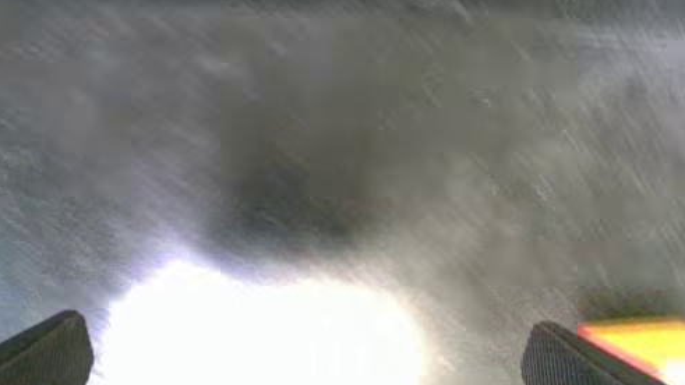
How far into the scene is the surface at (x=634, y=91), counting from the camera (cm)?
25.0cm
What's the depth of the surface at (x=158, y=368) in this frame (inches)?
8.0in
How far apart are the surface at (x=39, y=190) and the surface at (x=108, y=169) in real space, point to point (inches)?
1.2in
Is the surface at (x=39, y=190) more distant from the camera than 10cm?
yes
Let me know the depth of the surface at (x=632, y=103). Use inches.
9.8in
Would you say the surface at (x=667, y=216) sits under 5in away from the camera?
no
